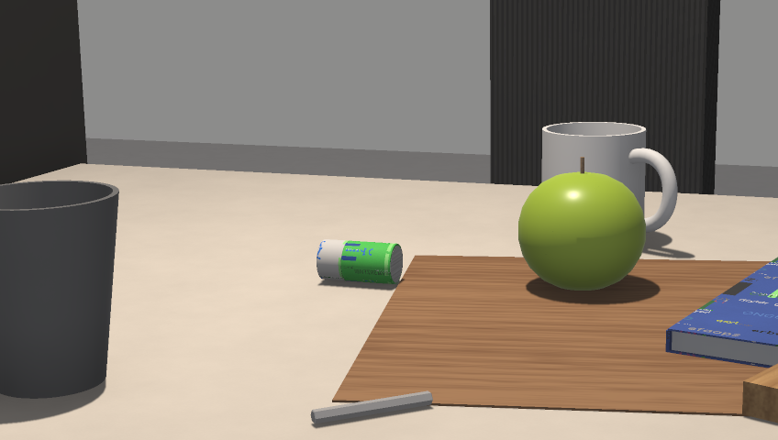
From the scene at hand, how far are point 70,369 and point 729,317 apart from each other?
347 millimetres

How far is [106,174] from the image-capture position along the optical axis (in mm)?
1304

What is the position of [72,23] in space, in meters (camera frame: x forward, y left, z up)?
(1.343, 0.310, 0.193)

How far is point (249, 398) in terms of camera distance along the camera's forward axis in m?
0.666

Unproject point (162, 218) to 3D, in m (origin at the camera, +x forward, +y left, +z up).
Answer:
(1.095, 0.181, 0.001)

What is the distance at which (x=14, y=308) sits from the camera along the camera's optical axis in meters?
0.656

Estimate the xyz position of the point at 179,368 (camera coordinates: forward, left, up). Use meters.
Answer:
(0.714, 0.109, -0.077)

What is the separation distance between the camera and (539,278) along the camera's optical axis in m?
0.881

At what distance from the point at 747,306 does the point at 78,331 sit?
0.361 meters

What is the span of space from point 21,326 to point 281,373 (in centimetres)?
13.2

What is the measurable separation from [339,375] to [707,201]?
1.719 feet

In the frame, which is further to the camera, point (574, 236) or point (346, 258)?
point (346, 258)

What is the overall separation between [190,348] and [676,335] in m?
0.261

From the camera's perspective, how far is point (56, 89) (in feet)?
4.346

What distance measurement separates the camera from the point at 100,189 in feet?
2.309

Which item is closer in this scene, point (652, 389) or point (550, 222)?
point (652, 389)

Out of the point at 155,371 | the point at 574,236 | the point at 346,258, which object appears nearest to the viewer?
the point at 155,371

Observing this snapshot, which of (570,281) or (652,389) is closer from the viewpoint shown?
(652,389)

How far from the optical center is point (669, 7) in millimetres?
2199

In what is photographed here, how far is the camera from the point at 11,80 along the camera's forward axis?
4.127 ft

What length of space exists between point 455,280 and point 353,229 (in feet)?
0.593

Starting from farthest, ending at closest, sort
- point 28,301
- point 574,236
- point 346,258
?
point 346,258 > point 574,236 > point 28,301

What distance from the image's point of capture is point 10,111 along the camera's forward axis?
1259 mm
